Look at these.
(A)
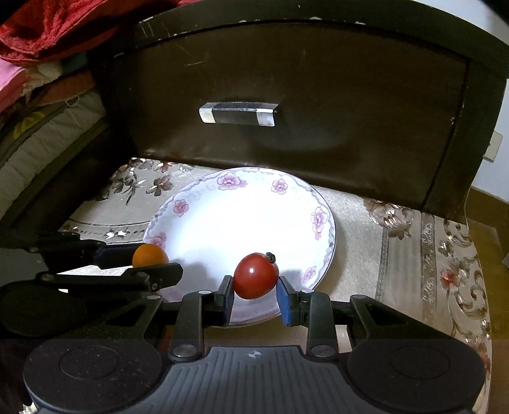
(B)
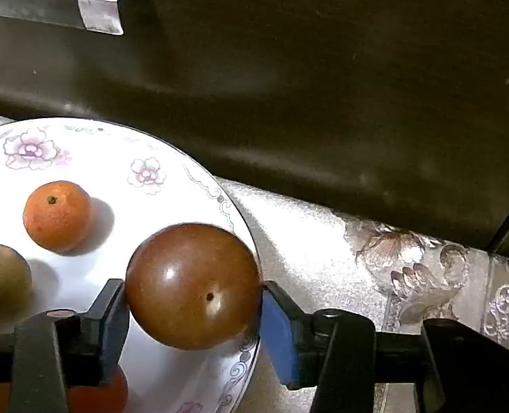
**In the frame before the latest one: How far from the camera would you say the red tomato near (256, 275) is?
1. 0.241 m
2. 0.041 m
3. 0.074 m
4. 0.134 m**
4. 0.134 m

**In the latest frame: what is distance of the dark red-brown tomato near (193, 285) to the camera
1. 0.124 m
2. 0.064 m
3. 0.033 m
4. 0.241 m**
1. 0.124 m

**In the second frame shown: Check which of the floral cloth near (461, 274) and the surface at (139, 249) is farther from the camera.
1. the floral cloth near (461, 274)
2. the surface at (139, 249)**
1. the floral cloth near (461, 274)

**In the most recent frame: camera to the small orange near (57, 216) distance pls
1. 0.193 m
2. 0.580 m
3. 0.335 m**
1. 0.193 m

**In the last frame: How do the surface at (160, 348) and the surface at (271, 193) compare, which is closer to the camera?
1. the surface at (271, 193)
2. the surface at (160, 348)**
2. the surface at (160, 348)

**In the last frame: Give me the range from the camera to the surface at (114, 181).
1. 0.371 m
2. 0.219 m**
2. 0.219 m

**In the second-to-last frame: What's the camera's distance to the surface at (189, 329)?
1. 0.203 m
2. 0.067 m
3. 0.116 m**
2. 0.067 m

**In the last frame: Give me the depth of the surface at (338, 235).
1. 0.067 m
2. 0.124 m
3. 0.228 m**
3. 0.228 m

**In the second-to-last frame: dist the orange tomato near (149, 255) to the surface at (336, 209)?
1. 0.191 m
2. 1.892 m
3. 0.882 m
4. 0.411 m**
1. 0.191 m

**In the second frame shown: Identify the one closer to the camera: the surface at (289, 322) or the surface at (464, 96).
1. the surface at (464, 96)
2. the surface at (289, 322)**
2. the surface at (289, 322)

